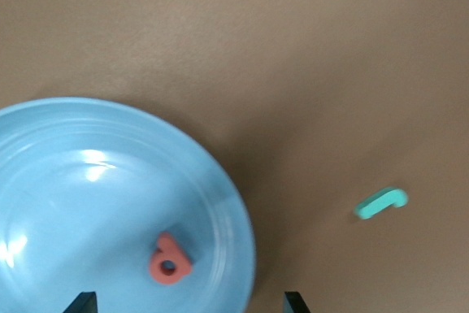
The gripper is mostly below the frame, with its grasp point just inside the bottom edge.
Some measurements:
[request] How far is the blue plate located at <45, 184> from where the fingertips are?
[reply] Around 11.1 centimeters to the blue plate located at <45, 184>.
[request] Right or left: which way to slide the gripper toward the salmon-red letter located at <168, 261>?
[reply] Left, that's it.
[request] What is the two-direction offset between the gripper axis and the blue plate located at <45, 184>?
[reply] The in-plane displacement from the gripper axis to the blue plate located at <45, 184> amounts to 9.0 centimeters left and 5.6 centimeters up.
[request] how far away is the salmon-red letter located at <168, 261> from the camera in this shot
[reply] Roughly 20.7 centimeters from the viewpoint.
